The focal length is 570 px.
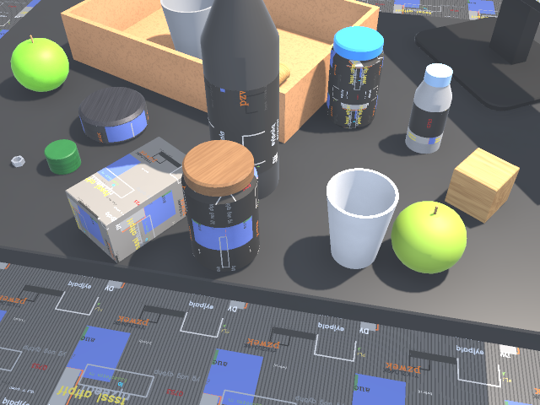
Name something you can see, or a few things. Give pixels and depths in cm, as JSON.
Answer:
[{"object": "cube", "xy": [481, 184], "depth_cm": 59.9}, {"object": "cylinder", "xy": [62, 156], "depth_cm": 67.1}, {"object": "cup", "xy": [186, 24], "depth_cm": 80.8}]

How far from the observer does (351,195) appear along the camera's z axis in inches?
22.76

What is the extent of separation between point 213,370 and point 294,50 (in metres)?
0.893

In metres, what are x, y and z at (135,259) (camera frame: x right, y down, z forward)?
(-0.140, 0.059, 0.593)

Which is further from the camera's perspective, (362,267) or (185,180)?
(362,267)

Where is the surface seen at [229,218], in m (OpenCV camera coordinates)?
(-0.037, 0.014, 0.520)

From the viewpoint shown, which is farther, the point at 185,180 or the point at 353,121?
the point at 353,121

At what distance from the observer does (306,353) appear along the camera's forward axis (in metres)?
1.484

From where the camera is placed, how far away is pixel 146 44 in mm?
757

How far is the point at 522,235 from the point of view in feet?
2.009

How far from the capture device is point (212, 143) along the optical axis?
53.5 centimetres

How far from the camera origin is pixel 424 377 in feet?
4.702

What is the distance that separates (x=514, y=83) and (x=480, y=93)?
0.189ft

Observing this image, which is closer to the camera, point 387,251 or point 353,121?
point 387,251

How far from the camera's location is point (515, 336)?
0.537m

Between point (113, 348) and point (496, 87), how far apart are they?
114.8 centimetres

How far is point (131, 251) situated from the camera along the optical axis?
59.5 cm

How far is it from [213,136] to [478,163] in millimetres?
289
